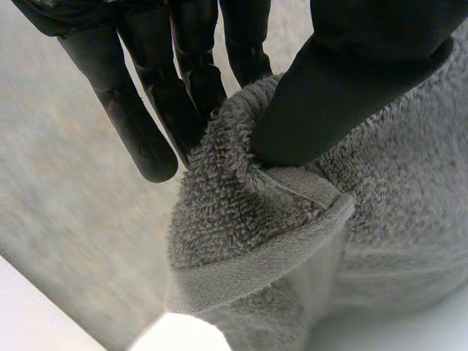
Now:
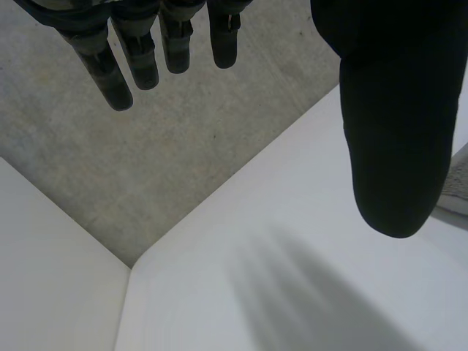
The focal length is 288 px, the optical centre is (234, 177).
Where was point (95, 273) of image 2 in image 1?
out of view
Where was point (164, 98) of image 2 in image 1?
[161, 184]
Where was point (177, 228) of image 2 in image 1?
[170, 314]
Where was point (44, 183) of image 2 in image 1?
[34, 272]
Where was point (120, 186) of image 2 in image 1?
[113, 272]
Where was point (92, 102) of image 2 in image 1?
[91, 189]
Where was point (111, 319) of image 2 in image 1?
out of view
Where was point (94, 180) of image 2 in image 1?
[87, 267]
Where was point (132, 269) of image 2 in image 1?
out of view
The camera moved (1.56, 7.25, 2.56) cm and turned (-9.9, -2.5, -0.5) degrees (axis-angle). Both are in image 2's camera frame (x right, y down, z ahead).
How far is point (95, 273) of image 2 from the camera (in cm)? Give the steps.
Same point in image 1: out of view, so can't triangulate
Depth ≈ 54.1 cm
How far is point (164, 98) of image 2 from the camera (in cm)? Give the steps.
Same point in image 1: (161, 184)
Lens distortion: small
Without the rotation = (161, 184) rotated by (9.9, 2.5, 0.5) degrees = (174, 134)
Parallax in y = 134 - 98 = 36 px
Pixels from centre = 134 - 177 = -43 px
Depth = (focal length · move down - pixels from centre · move ahead) / parallax = (288 · 7.25 - (-43) · 2.56) / 36 = (2088 - (-110.08)) / 36 = 2198.08 / 36 = 61.1 cm
